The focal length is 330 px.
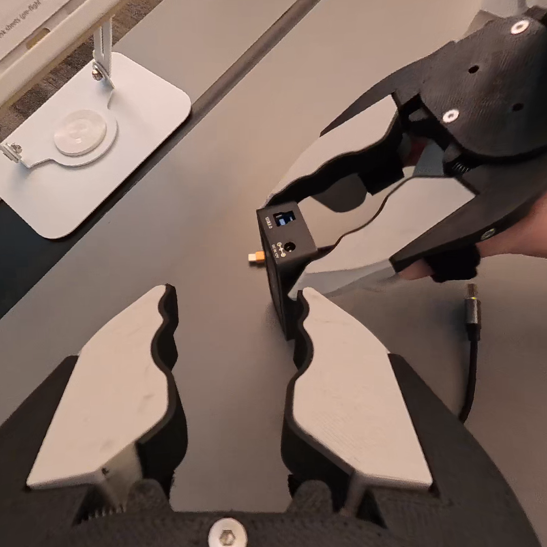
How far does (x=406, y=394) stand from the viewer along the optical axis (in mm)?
80

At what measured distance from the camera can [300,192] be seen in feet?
0.684

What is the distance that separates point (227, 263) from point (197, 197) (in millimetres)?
83

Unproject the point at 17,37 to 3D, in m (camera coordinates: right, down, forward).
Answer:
(-0.168, -0.150, 0.216)

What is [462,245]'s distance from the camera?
15.2cm

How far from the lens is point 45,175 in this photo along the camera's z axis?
35.6 cm

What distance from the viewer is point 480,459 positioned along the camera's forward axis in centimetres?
6.5

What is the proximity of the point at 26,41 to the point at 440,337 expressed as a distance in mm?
369

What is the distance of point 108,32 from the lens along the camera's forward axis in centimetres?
31.8

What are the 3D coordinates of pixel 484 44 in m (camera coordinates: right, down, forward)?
(0.091, -0.097, 0.169)

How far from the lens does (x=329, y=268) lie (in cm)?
16.8

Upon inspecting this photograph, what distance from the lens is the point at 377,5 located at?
42.7 cm

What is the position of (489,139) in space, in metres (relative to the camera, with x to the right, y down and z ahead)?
(0.086, -0.052, 0.152)

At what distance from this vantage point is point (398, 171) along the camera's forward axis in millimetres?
213

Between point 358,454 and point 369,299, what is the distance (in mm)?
236
